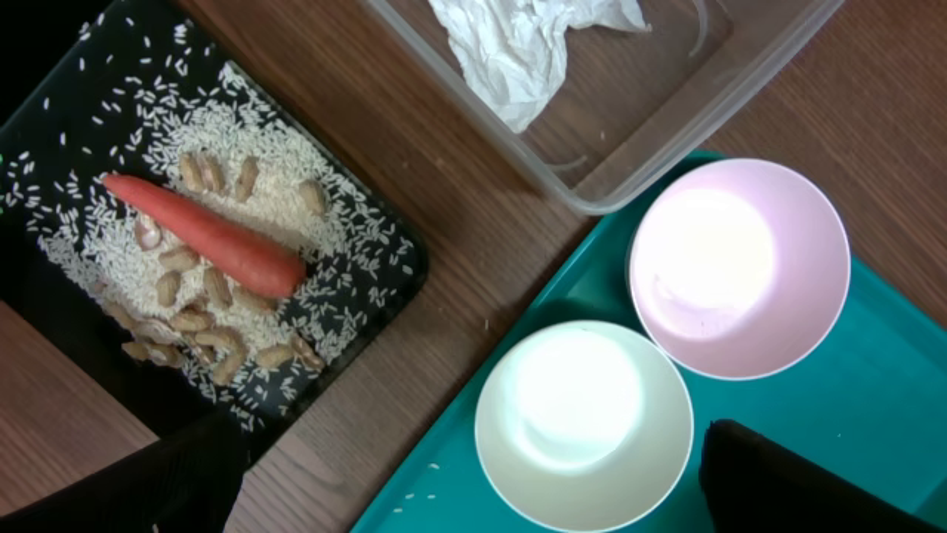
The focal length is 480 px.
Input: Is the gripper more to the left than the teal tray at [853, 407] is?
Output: Yes
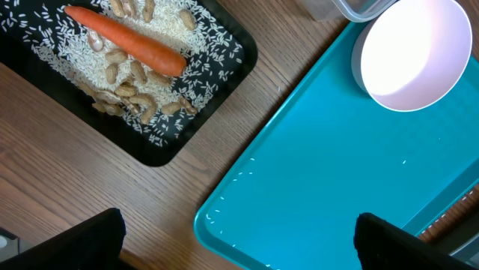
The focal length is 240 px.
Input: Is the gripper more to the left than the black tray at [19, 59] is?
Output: No
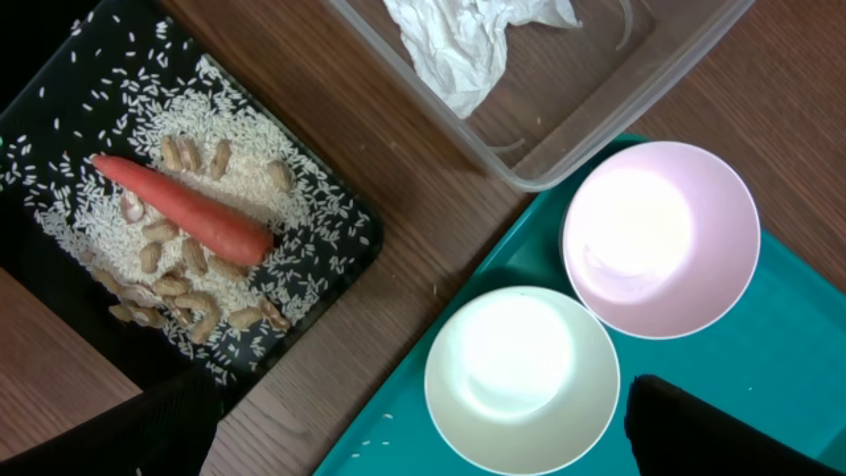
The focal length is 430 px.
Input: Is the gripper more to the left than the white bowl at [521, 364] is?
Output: Yes
